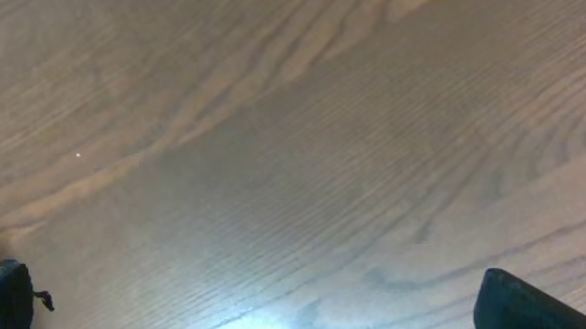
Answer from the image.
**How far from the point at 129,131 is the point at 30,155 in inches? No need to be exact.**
4

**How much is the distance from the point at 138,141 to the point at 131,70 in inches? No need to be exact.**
3

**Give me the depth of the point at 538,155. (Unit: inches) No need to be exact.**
16

